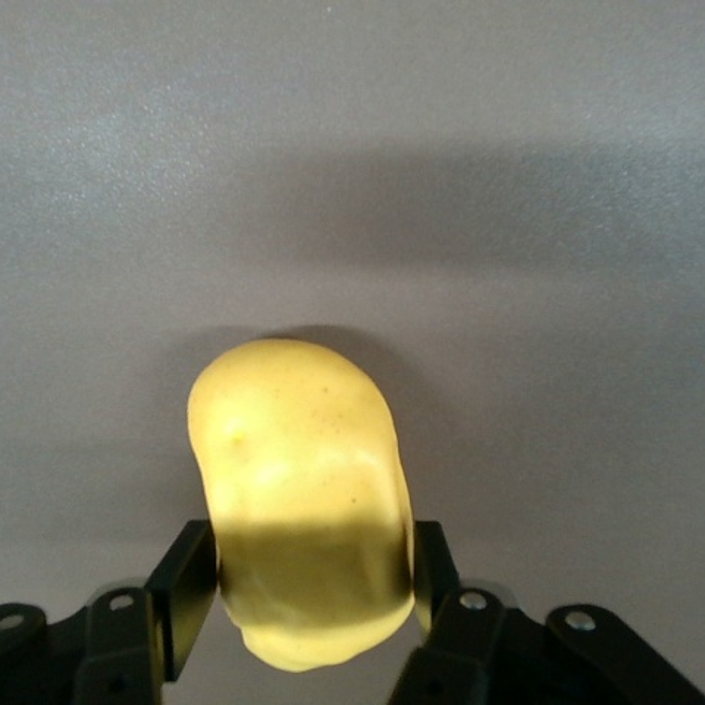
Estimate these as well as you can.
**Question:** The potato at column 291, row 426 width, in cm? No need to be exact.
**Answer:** 5 cm

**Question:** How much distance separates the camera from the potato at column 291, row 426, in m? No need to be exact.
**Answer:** 0.14 m

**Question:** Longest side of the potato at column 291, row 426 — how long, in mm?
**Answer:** 85 mm

